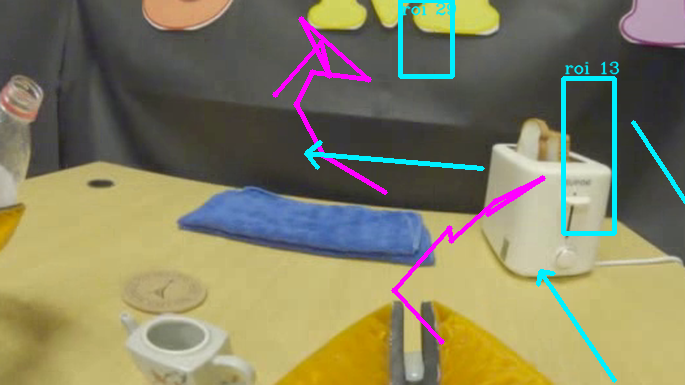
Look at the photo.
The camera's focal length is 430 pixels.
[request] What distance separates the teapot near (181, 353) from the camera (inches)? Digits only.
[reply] 9.5
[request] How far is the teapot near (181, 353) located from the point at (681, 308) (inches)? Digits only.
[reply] 19.7
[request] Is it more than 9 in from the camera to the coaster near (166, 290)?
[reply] yes
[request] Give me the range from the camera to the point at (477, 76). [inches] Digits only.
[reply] 25.7
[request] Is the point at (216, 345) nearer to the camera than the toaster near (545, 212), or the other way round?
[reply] point at (216, 345)
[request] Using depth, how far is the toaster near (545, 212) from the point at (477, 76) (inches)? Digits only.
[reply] 12.5
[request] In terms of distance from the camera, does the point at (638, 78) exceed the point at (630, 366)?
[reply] yes
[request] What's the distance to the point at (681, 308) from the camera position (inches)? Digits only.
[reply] 14.0
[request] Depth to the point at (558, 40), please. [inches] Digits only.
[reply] 22.7
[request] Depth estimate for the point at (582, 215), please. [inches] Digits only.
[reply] 17.6
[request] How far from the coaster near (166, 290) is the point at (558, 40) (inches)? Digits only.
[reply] 27.4
